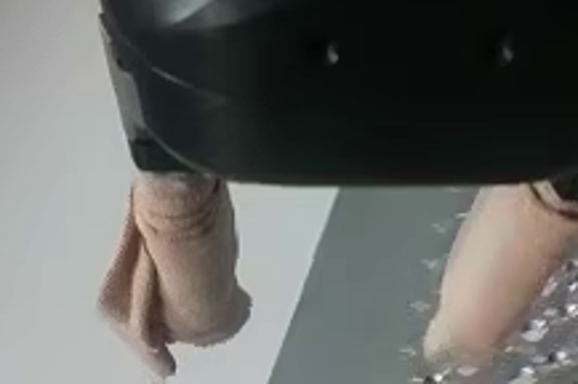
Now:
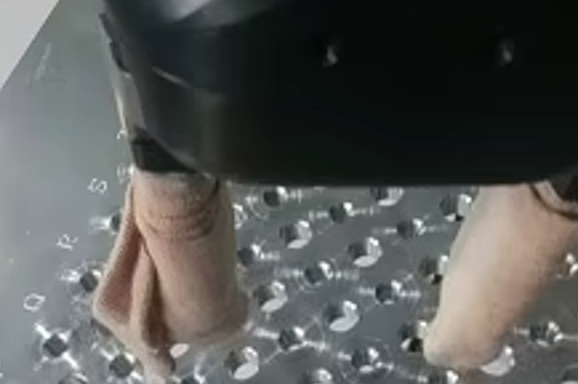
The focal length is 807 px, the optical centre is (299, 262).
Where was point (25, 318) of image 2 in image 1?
out of view
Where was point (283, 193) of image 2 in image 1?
out of view
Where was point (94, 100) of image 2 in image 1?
[357, 367]
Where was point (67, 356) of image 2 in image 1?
out of view
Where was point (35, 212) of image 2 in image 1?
out of view
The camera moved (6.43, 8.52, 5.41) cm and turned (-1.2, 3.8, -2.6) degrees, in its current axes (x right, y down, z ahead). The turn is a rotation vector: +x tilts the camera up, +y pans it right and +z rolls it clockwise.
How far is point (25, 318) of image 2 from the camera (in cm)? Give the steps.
Match in image 1: out of view, so can't triangulate
Depth by eye ≈ 21.9 cm
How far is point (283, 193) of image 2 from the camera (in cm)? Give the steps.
Match in image 1: out of view, so can't triangulate
Depth by eye ≈ 23.0 cm
